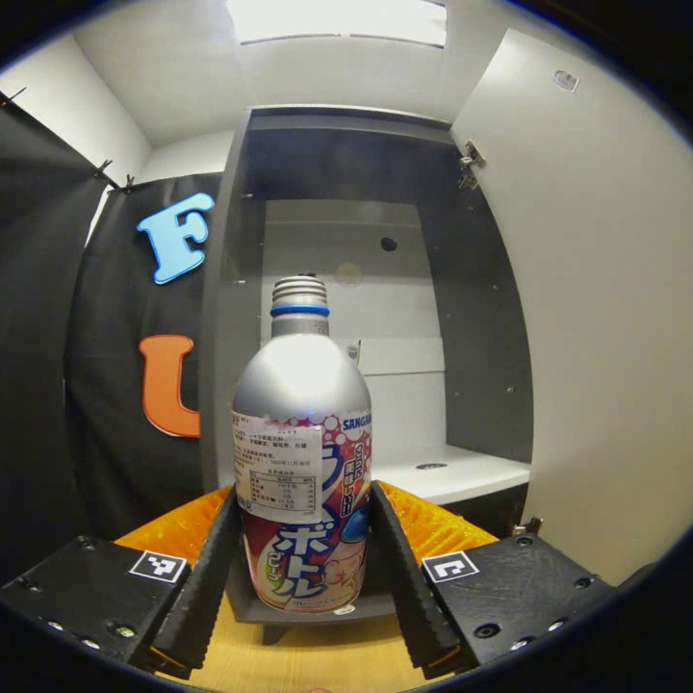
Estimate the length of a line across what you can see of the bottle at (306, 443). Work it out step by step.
Physical size: about 5.3 cm
Edge pixels: (234, 443), (371, 443)
Apparent size = 371 - 234 = 137 px
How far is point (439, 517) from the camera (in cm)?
9.7
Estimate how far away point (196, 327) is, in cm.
73.9
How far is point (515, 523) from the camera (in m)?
0.26
